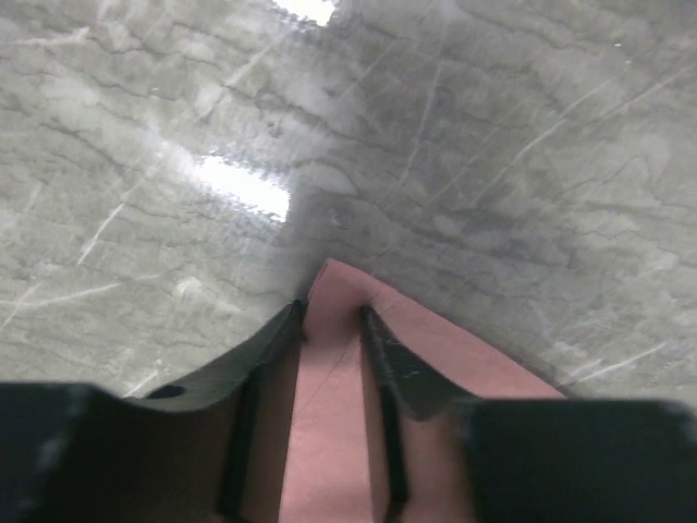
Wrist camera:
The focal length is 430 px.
i need the depth for point 16,330
(in metres) Answer in JSON. Answer: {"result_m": 0.165}
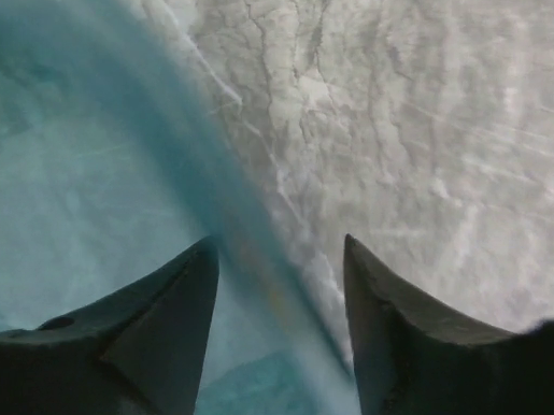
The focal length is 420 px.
i need the depth for point 304,208
(in metres) Answer in JSON. Answer: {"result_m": 0.193}
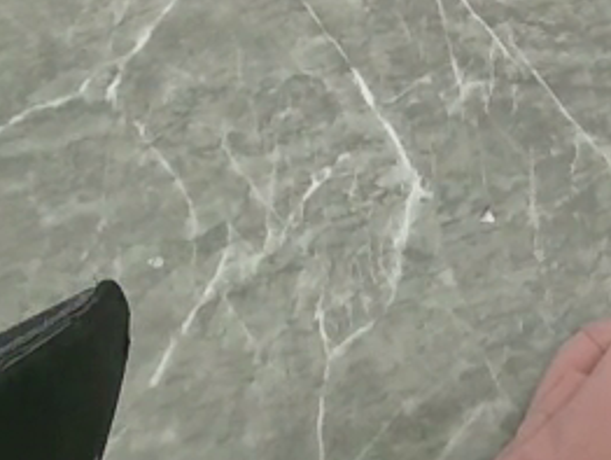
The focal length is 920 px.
i need the depth for point 336,302
(in metres) Answer in JSON. Answer: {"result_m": 0.464}
